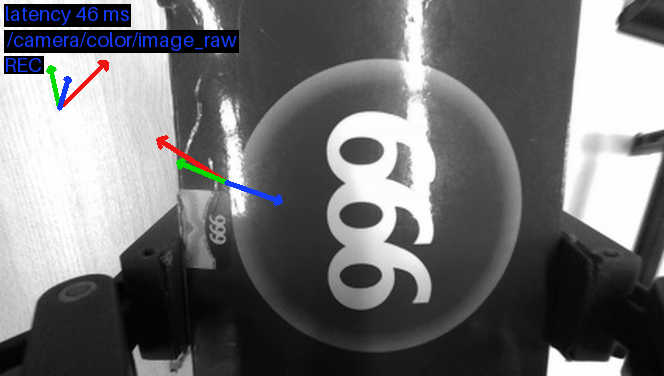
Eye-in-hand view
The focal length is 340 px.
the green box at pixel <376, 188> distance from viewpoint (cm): 6.9
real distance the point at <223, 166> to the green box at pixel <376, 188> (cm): 3.1
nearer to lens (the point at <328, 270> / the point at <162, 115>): point at <328, 270>
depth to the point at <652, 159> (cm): 18.1
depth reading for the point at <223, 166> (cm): 6.8
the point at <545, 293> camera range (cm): 7.5
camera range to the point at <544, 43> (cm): 6.5
